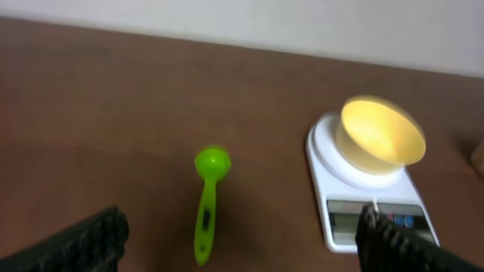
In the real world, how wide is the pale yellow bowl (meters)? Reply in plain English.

Just about 0.117m.

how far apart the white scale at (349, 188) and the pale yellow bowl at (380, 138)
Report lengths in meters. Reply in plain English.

0.104m

